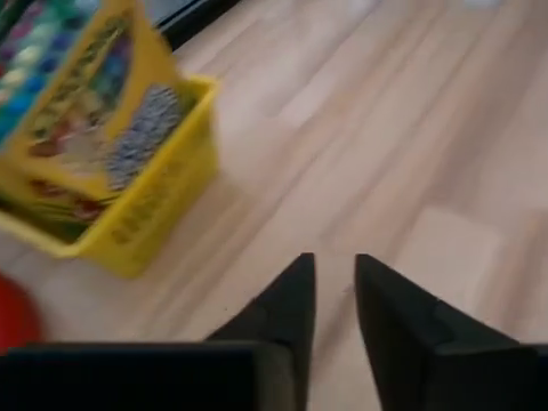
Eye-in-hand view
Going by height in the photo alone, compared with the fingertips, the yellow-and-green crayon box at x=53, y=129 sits higher.
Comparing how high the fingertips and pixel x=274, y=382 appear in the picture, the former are higher.
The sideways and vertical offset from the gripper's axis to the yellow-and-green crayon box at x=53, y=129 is 10.0cm left and 3.7cm up.
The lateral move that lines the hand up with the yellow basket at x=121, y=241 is 9.5cm left.
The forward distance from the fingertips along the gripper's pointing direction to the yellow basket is 6.0cm.
